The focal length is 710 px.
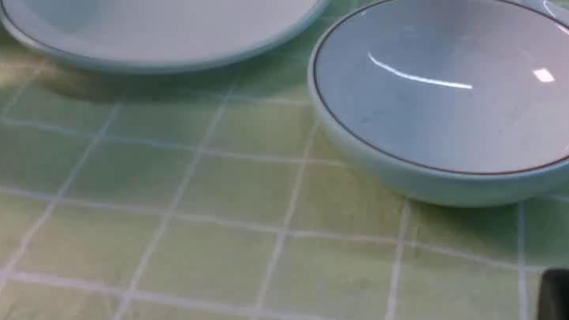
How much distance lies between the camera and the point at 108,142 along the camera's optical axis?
336mm

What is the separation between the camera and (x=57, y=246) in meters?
0.293

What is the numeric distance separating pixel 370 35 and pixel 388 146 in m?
0.053

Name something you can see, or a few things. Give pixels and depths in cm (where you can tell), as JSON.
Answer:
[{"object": "plain white spoon", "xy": [555, 9]}, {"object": "wide shallow bowl", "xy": [462, 88], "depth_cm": 34.5}]

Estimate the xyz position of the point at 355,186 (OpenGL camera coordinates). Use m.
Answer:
(0.030, -0.011, -0.307)

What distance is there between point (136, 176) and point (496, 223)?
15.4cm

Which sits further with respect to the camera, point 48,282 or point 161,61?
point 161,61

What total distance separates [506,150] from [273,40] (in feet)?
0.418

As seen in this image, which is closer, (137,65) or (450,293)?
(450,293)

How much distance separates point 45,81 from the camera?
0.370 m

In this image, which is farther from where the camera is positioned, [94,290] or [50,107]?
[50,107]

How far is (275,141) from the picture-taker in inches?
13.01

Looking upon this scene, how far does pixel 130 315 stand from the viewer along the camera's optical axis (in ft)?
0.878

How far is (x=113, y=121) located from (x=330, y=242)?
12.5 centimetres

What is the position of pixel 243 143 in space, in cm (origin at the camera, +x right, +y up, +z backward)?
(-1.9, 0.8, -33.1)

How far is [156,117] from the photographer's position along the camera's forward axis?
347mm

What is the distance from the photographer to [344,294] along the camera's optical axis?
0.877ft

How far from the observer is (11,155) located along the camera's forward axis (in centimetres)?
33.2
